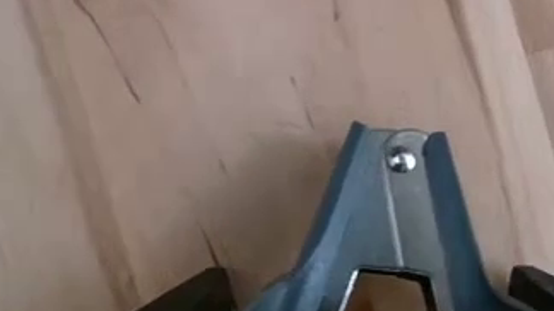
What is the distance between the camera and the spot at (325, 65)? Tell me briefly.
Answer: Along the camera's viewing axis, the spot at (325, 65) is 11.3 centimetres out.
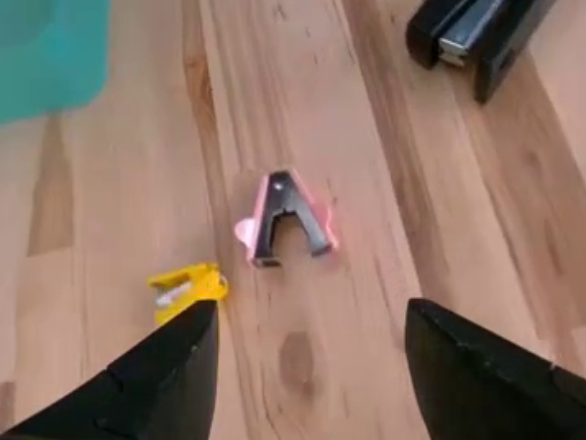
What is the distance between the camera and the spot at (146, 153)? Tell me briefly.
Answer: Along the camera's viewing axis, the spot at (146, 153) is 31.6 centimetres out.
